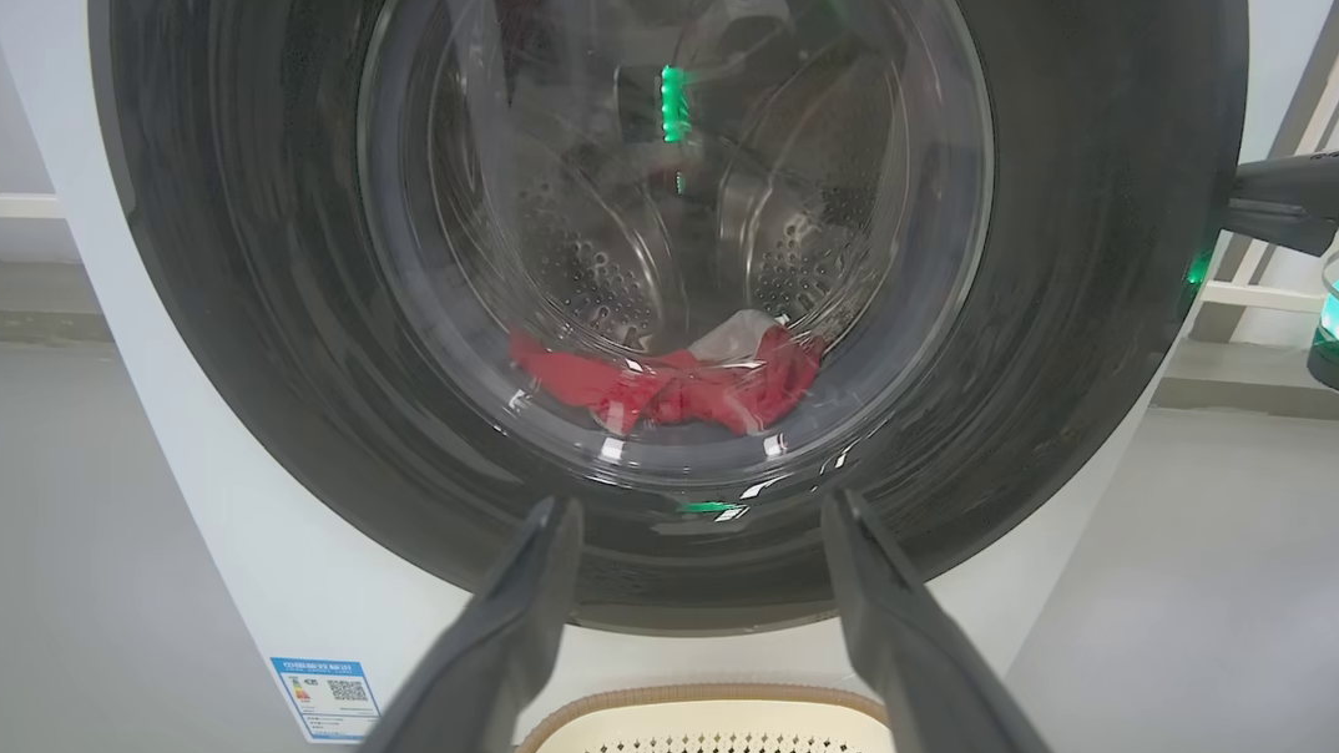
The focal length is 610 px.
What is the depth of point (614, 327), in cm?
39.8
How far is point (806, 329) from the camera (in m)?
0.40
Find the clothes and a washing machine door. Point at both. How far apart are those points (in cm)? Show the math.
Clothes: pixel (672, 387), depth: about 41.4 cm
Washing machine door: pixel (236, 279), depth: about 27.4 cm
Offset across the image: about 19.6 cm
Depth offset = 41.4 - 27.4 = 14.0 cm
Total distance = sqrt(offset across the image^2 + depth offset^2) = sqrt(19.6^2 + 14.0^2) = 24.1 cm
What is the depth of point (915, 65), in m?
0.29
